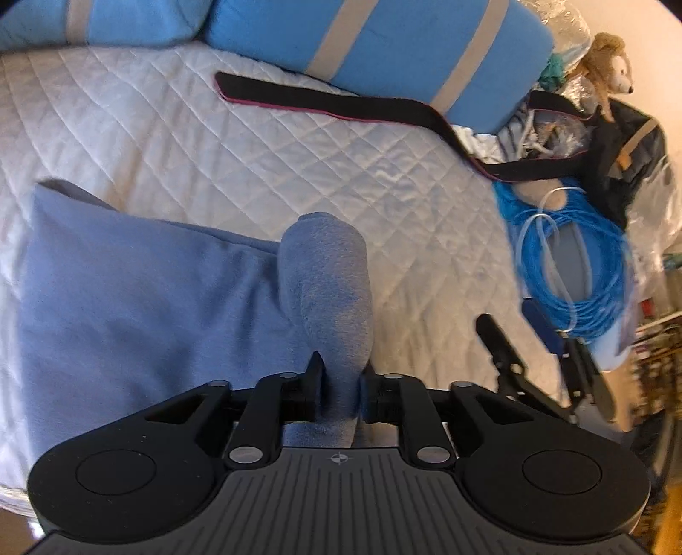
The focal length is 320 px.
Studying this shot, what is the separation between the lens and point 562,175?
20.41 inches

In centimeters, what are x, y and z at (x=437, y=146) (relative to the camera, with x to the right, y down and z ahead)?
(17.2, -24.3, 49.2)

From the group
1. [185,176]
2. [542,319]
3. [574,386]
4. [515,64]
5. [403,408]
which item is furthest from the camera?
[515,64]

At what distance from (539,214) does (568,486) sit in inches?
25.15

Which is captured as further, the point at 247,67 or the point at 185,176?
the point at 247,67

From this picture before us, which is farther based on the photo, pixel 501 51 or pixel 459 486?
pixel 501 51

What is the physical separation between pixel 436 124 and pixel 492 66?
169 millimetres

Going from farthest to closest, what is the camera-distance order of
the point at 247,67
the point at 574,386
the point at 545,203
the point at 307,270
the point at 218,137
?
the point at 545,203 → the point at 247,67 → the point at 218,137 → the point at 574,386 → the point at 307,270

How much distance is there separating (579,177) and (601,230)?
0.127 m

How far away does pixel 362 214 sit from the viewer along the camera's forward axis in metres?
0.377

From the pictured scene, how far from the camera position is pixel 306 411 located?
9.3 cm

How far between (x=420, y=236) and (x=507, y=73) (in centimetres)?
39.6

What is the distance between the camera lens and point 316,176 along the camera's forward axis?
1.200 ft

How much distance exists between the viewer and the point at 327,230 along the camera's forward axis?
139 millimetres

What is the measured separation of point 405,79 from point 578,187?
0.442 metres

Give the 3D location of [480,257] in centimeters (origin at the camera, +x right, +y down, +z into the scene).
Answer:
(22.3, -4.8, 46.5)

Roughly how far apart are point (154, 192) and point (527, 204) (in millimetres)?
654

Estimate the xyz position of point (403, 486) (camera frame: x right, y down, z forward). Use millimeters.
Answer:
(12, 38, 51)

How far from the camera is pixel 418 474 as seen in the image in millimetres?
54

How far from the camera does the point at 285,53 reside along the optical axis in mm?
372

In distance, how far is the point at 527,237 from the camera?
1.791 ft

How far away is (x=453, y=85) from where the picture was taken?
449mm
